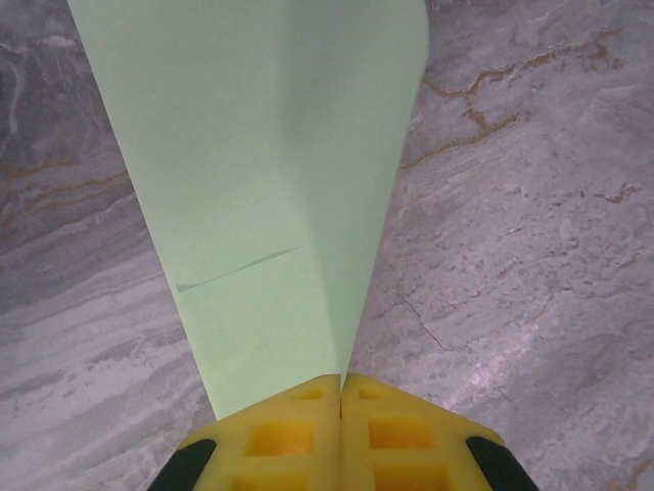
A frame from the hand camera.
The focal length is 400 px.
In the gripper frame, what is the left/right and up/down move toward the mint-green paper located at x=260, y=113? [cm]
2.3 centimetres left and 5.6 centimetres up.
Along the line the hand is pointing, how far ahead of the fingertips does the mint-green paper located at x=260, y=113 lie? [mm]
55 millimetres.
